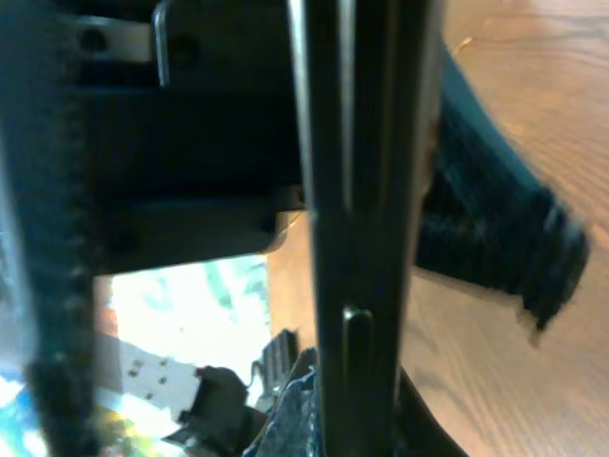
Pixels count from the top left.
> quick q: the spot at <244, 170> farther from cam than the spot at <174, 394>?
No.
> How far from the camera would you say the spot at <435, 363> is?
42.5 cm.
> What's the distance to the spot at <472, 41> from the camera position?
83.7 cm.
